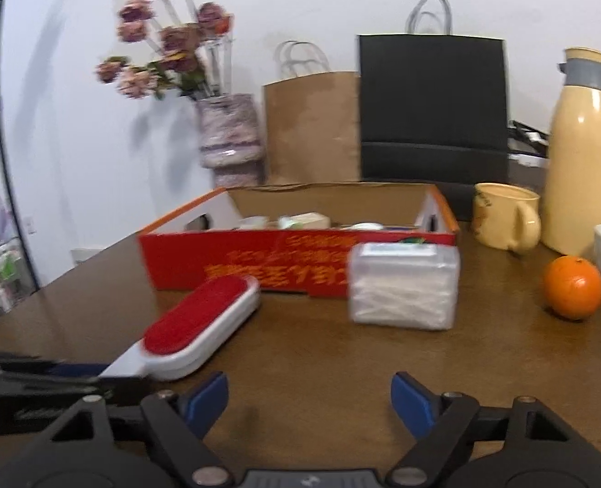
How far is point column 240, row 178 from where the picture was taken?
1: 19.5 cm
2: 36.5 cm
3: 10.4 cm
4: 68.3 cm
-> 4
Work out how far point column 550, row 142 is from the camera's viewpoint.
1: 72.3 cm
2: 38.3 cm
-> 2
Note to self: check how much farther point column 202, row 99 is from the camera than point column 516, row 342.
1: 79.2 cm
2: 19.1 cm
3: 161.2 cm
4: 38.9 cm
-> 4
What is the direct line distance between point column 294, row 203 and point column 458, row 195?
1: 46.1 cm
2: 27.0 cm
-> 2
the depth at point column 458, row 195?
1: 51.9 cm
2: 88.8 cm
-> 1
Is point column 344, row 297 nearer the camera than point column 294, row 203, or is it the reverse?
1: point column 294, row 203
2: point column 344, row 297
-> 2
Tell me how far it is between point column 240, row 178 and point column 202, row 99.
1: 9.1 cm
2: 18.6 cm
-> 2
